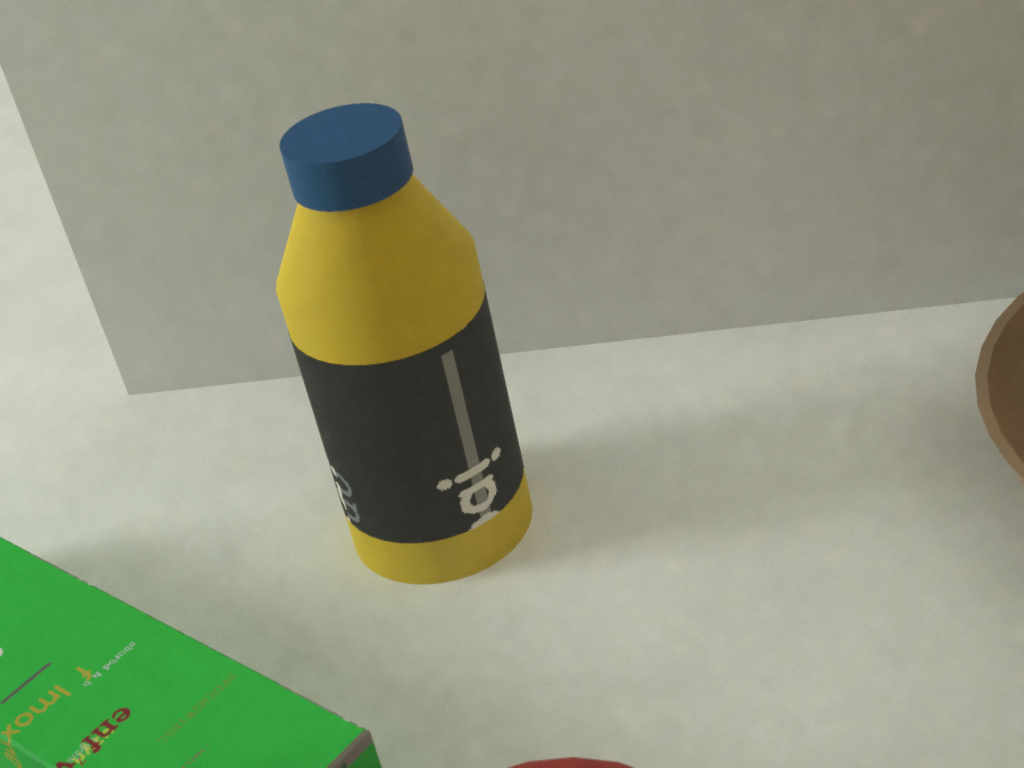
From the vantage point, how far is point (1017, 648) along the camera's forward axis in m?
0.382

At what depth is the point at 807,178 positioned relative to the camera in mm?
475

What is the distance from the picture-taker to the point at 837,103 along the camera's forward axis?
1.511 ft

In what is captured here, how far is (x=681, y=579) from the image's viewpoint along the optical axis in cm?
42.0

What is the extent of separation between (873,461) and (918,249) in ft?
0.258

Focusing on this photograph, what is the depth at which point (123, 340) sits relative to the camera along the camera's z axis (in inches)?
20.66

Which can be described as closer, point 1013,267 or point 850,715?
point 850,715

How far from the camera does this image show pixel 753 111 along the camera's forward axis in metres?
0.464

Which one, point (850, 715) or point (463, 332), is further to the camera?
point (463, 332)

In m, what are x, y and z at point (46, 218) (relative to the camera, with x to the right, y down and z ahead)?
(-0.189, -0.067, 0.655)

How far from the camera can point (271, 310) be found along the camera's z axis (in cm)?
51.4

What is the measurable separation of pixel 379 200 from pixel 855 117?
0.157 metres

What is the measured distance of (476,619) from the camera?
42.2 centimetres

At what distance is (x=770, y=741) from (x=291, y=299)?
155 mm

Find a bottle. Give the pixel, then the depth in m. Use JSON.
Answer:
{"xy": [398, 353], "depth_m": 0.392}

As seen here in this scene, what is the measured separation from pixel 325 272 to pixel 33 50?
14.0cm

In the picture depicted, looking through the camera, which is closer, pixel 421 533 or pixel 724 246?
pixel 421 533

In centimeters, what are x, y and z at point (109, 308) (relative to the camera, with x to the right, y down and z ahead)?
(-12.9, -2.4, 51.8)
